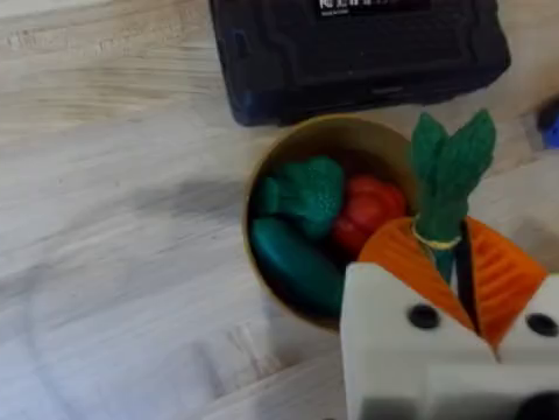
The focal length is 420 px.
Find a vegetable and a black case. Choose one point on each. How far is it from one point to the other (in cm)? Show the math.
Vegetable: at (376, 202), depth ≈ 29.8 cm
Black case: at (311, 64), depth ≈ 30.3 cm
Offset across the image ≈ 10.9 cm
Depth offset = 30.3 − 29.8 = 0.5 cm
Straight-line distance = √(offset across the image² + depth offset²) = √(10.9² + 0.5²) = 10.9 cm
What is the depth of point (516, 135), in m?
0.41
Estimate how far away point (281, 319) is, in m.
0.34
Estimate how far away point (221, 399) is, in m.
0.33
